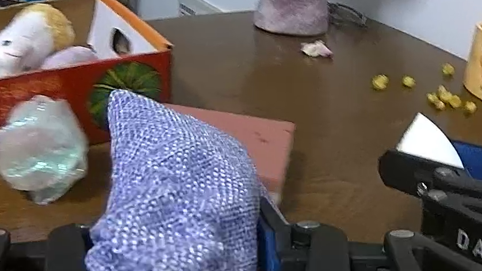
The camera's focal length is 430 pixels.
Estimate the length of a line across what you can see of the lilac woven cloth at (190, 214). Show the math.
Physical size ≈ 3.9 cm
Opposite edges: (108, 202), (256, 224)
Apparent size = √((256 − 108)² + (224 − 202)²) = 150 px
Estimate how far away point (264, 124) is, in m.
0.300
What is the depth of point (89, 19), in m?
0.514
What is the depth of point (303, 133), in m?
0.358
